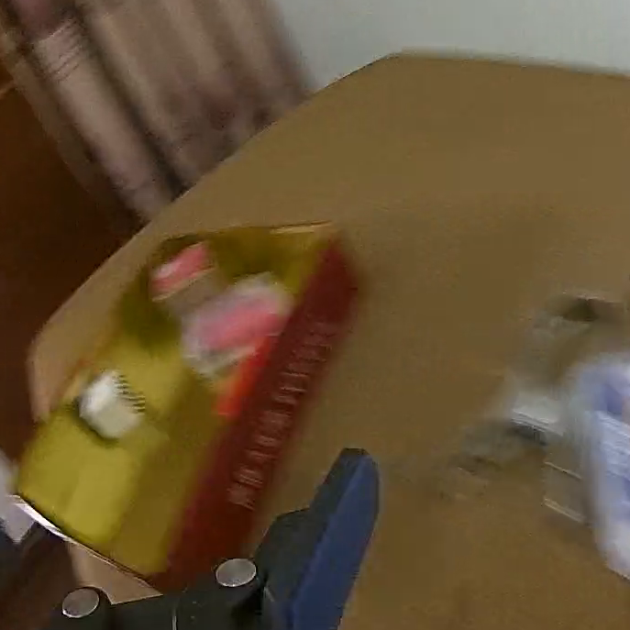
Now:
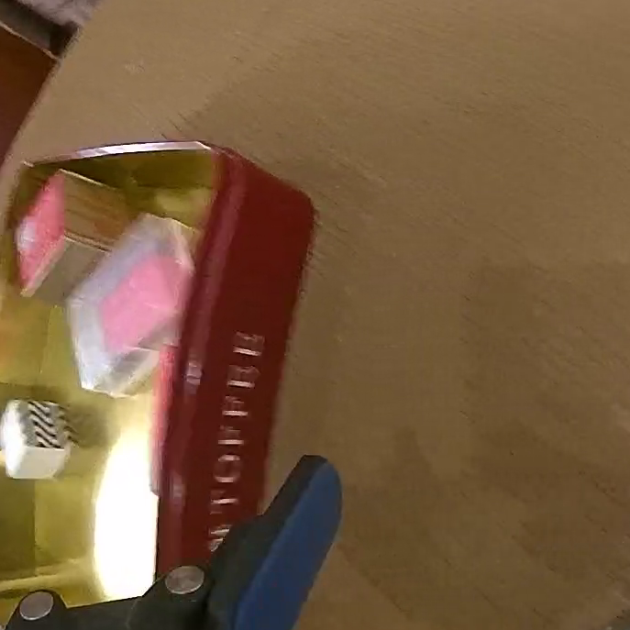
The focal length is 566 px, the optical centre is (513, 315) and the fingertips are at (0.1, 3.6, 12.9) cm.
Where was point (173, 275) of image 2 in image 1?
[271, 302]
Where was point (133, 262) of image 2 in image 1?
[243, 295]
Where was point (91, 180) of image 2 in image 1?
[223, 245]
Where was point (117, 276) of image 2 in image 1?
[229, 302]
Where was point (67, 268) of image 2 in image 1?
[192, 294]
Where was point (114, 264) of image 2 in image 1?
[228, 295]
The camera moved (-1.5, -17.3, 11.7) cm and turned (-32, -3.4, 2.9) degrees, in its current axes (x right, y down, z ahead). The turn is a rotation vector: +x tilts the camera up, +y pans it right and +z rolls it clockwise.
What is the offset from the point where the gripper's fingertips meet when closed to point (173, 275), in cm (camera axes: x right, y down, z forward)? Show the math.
In image 1: (271, 302)
Lens distortion: significant, but it mostly cancels in the depth
Without the rotation = (271, 302) rotated by (32, 3.4, -2.9) degrees = (261, -36)
Disparity in y = -36 - 275 = -311 px
Pixels from centre = -36 - 315 = -351 px
Depth = (focal length * move down - pixels from centre * move ahead) / disparity = (566 * (-17.3) - (-351) * 11.7) / (-311) = (-9791.8 - (-4106.7)) / (-311) = -5685.1 / (-311) = 18.3 cm
Right of the camera ≈ -12.7 cm
Down from the camera ≈ -1.5 cm
Offset = (right, down, depth) - fingertips = (-12.7, -1.5, 18.3) - (0.1, 3.6, 12.9) = (-12.8, -5.1, 5.4) cm
Would the fingertips close on that exact spot? no
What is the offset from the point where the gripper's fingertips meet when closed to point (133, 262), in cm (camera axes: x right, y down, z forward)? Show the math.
In image 1: (243, 295)
Lens distortion: significant, but it mostly cancels in the depth
Without the rotation = (243, 295) rotated by (32, 3.4, -2.9) degrees = (227, -44)
Disparity in y = -44 - 262 = -306 px
Pixels from centre = -44 - 315 = -359 px
Depth = (focal length * move down - pixels from centre * move ahead) / disparity = (566 * (-17.3) - (-359) * 11.7) / (-306) = (-9791.8 - (-4200.3)) / (-306) = -5591.5 / (-306) = 18.3 cm
Right of the camera ≈ -14.8 cm
Down from the camera ≈ -2.1 cm
Offset = (right, down, depth) - fingertips = (-14.8, -2.1, 18.3) - (0.1, 3.6, 12.9) = (-14.9, -5.7, 5.4) cm
Would the fingertips close on that exact spot? no
